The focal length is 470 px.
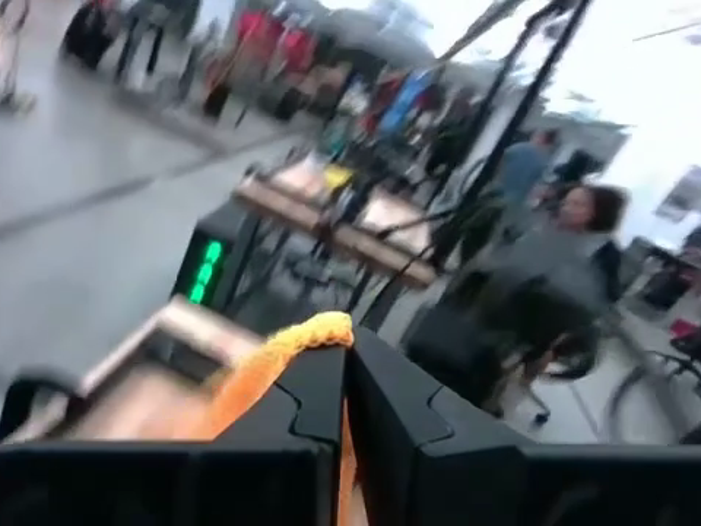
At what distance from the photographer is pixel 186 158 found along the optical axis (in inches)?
166.25

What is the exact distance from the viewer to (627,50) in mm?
4353

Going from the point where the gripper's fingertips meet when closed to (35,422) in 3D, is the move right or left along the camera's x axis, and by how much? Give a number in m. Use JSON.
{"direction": "left", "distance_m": 0.359}

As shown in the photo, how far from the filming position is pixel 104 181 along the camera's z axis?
3.11m

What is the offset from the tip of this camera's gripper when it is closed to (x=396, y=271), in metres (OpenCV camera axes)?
(0.149, 0.007, 1.494)

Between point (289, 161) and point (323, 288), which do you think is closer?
point (289, 161)

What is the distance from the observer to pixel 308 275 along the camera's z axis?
2597mm

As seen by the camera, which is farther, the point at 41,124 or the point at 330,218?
the point at 41,124

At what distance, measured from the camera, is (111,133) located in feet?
12.92

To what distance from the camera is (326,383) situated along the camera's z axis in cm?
7.4

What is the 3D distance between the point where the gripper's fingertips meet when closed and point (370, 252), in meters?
1.50

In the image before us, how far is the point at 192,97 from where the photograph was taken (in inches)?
200.78

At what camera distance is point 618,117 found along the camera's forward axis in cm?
450.2

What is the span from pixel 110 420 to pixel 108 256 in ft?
6.85

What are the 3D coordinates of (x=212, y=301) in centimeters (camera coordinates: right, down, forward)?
(-61.1, 17.1, 204.3)

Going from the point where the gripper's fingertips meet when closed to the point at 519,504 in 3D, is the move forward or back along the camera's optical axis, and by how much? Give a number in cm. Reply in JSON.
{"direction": "back", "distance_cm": 7.2}

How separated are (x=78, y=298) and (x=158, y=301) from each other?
1.198ft

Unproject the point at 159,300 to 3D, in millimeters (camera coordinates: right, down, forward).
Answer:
(-943, 184, 2260)

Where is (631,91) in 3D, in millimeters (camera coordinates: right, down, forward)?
(2495, -1531, 4438)

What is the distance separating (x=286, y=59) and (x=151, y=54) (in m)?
1.46

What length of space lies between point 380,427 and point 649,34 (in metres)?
5.29

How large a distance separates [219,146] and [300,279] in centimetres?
276.4

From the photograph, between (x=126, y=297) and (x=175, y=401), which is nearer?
(x=175, y=401)

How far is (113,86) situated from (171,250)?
130.81 inches

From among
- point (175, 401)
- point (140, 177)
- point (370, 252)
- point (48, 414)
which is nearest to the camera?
point (48, 414)

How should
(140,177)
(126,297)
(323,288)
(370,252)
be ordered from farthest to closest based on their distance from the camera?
(140,177) → (323,288) → (126,297) → (370,252)

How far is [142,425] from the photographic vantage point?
57.7cm
